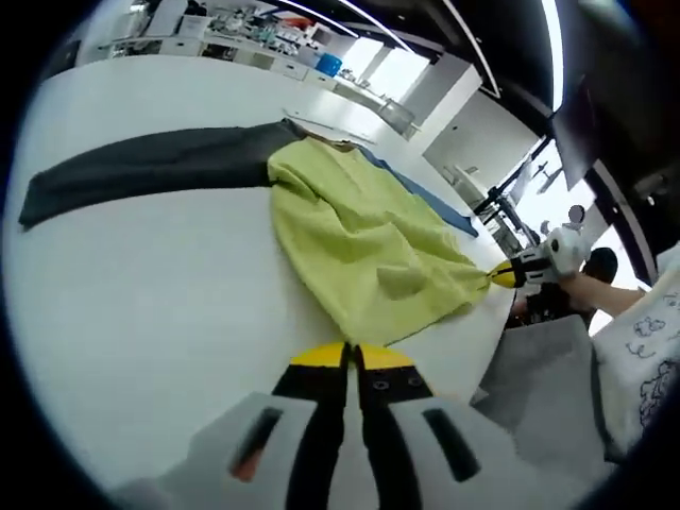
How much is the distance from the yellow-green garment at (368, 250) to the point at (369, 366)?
about 12.7 cm
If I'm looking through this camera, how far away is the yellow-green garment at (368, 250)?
about 20.4 cm
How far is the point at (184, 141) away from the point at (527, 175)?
about 131.6 cm
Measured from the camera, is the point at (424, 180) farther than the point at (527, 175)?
no
